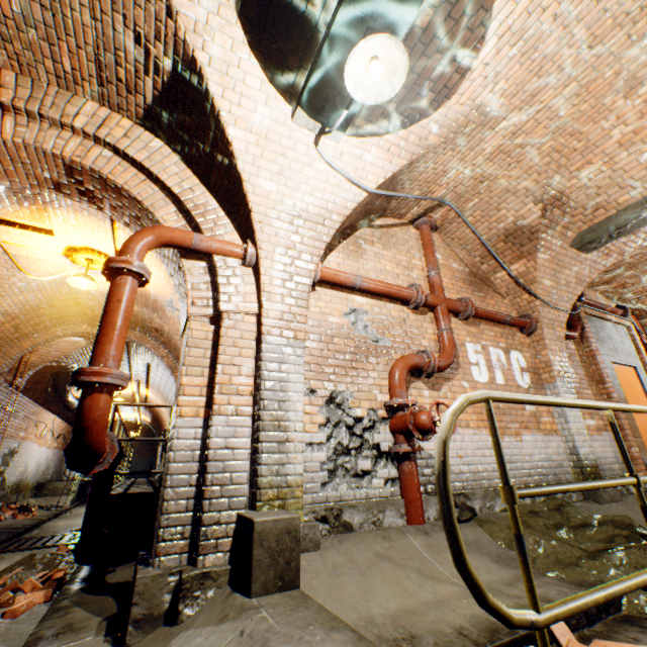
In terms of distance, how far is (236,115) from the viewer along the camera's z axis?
3.16 meters

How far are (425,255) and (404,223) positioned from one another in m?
0.68

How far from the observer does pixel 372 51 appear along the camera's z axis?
247 centimetres

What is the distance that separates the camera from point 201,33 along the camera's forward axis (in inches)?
110

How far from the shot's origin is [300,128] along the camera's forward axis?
11.1ft

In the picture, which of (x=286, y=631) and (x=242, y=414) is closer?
(x=286, y=631)

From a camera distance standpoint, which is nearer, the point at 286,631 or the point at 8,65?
the point at 286,631

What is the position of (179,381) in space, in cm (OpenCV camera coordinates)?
(-141, 57, 316)

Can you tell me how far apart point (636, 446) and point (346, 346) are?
6.19 meters

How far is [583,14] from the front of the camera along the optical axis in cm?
296

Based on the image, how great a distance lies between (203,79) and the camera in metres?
2.98

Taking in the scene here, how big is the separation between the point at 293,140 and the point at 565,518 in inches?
208

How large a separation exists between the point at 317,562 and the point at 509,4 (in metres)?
4.91

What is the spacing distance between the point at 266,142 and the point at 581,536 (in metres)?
5.32

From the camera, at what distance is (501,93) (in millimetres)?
3576

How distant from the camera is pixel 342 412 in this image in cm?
356

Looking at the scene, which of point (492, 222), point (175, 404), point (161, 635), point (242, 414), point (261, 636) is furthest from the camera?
point (492, 222)

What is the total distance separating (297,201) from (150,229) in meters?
1.55

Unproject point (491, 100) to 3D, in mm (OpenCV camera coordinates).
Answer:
(1891, -2505, 3635)

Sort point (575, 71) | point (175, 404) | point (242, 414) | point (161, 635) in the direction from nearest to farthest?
point (161, 635) < point (242, 414) < point (175, 404) < point (575, 71)

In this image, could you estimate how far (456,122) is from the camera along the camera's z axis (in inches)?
148

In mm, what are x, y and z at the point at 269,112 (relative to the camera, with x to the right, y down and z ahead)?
(-541, -2110, 3238)

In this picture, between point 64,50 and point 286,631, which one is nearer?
point 286,631
